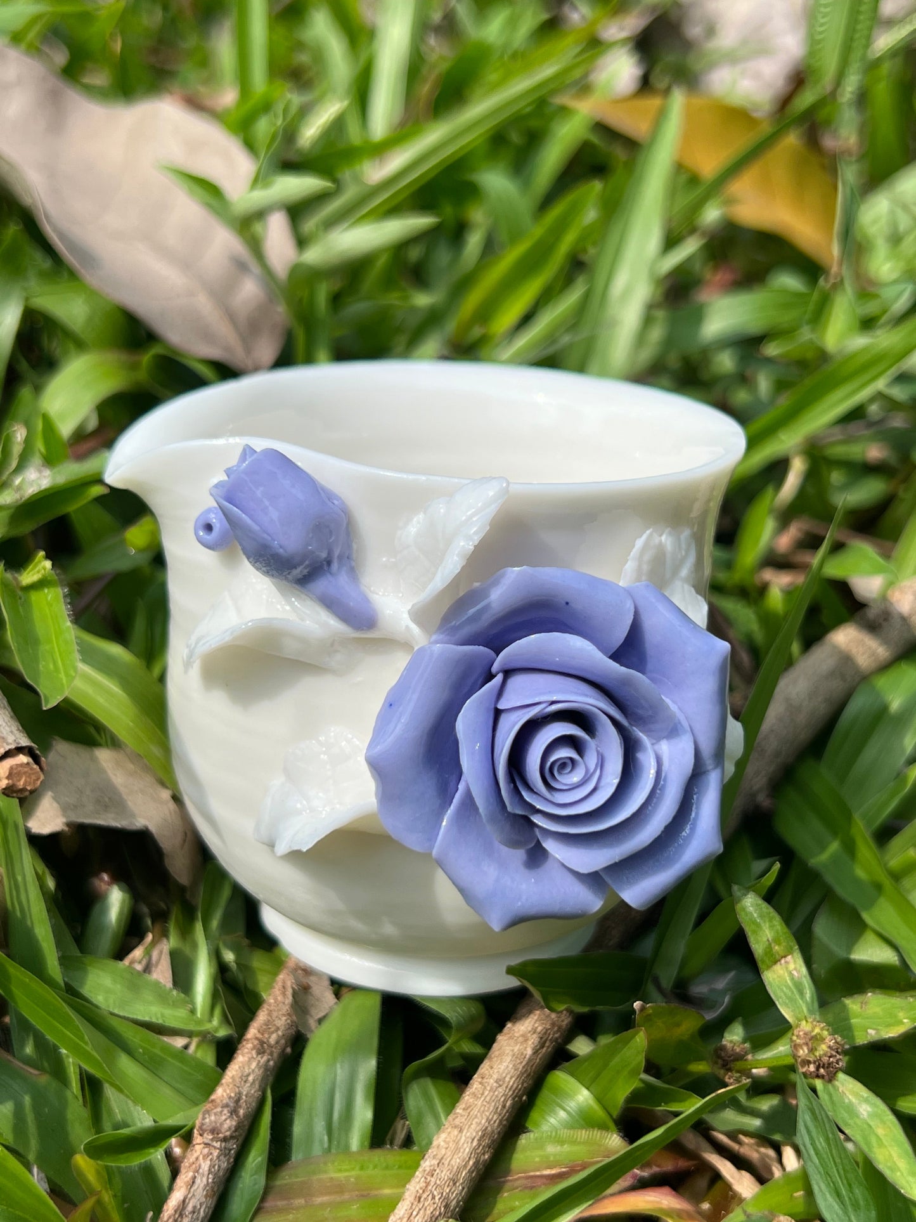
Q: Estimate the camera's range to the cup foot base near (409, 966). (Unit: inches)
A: 9.4 in
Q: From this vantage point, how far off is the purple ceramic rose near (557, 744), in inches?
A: 7.9 in
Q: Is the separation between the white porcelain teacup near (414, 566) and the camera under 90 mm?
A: no
